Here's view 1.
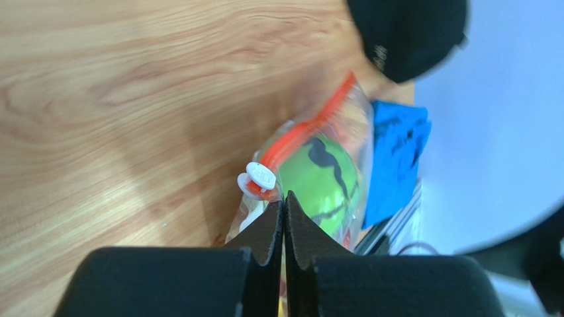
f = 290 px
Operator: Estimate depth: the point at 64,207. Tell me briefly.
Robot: Estimated at 7.1 inches.
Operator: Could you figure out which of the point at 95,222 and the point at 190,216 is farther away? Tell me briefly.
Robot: The farther one is the point at 190,216.
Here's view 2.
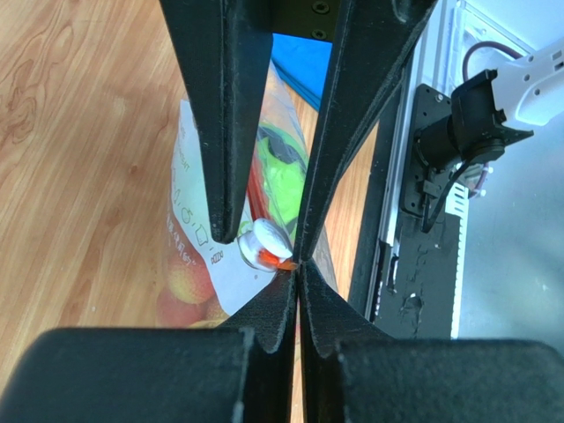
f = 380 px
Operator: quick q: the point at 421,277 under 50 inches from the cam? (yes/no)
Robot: Yes.
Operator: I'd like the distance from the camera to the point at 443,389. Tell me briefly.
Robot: 1.2 inches or so.
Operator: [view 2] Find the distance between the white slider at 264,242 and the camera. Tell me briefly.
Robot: Looks like 4.7 inches.
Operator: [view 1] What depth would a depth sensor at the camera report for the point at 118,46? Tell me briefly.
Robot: The depth is 7.3 inches.
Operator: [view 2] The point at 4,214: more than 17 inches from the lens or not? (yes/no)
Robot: No.
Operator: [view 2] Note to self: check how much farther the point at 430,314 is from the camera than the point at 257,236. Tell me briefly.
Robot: It's 13.7 inches farther away.
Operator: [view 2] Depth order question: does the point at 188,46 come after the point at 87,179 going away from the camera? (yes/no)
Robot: No.
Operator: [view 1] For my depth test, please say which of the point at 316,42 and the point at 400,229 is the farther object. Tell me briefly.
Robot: Probably the point at 400,229.
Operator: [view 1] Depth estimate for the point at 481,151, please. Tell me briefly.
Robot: I'd estimate 24.3 inches.
